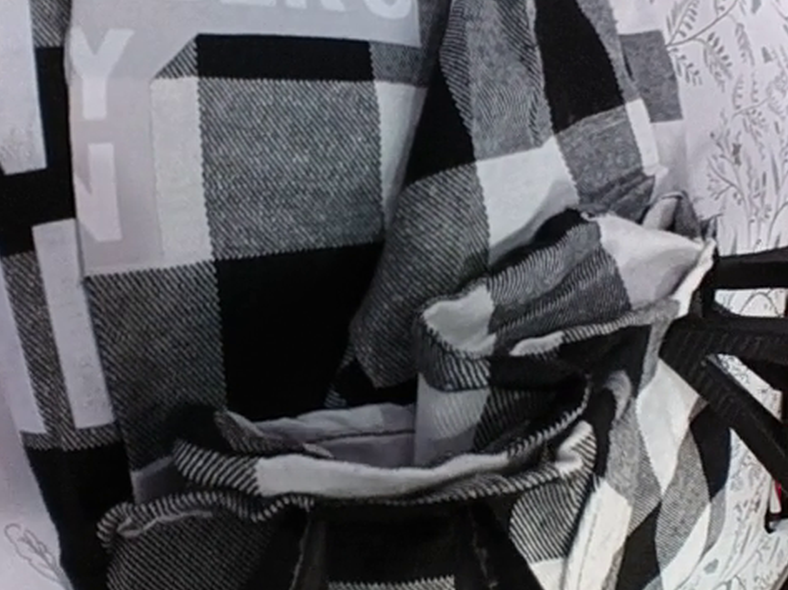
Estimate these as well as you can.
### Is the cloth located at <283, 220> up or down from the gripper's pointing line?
Up.

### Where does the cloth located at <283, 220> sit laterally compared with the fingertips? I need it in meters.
0.021m left.

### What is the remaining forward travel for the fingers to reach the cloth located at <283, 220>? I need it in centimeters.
About 3.7cm.

